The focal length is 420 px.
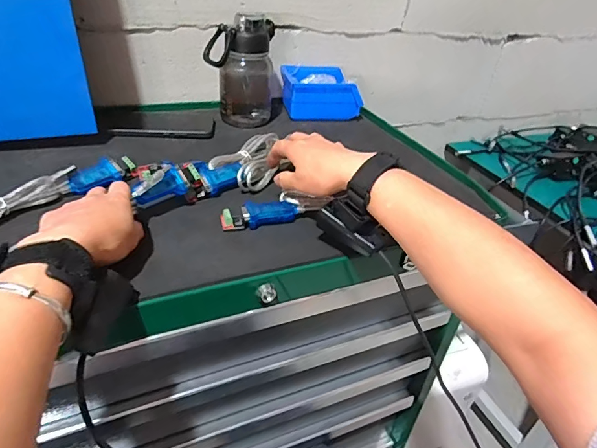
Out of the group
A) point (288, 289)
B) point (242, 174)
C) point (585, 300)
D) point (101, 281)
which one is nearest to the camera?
point (585, 300)

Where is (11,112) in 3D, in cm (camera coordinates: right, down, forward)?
(-38.6, -15.0, 56.8)

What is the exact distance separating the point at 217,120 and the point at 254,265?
39.9cm

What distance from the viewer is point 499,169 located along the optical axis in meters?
1.01

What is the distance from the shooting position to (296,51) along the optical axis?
807mm

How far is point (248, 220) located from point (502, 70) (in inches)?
35.58

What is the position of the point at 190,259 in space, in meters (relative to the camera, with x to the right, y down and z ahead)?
(-0.109, 0.036, 0.428)

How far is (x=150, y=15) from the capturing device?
678 millimetres

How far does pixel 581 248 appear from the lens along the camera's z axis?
31.88 inches

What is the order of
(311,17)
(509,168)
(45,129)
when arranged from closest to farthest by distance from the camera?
(45,129), (311,17), (509,168)

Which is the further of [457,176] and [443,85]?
[443,85]

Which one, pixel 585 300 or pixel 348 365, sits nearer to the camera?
pixel 585 300

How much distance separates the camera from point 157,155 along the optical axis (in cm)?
62.0

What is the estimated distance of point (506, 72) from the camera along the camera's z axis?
1068 millimetres

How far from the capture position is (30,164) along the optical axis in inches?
22.24

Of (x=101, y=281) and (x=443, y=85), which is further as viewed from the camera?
(x=443, y=85)

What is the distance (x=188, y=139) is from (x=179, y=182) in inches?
8.25

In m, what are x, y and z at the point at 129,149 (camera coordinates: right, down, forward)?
(-0.246, -0.108, 0.616)

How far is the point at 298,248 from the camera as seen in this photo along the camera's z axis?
0.46 metres

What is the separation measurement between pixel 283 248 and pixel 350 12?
22.57 inches

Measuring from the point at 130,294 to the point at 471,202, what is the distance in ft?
1.50

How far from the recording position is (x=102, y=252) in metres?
0.34

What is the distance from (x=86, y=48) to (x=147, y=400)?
0.54m
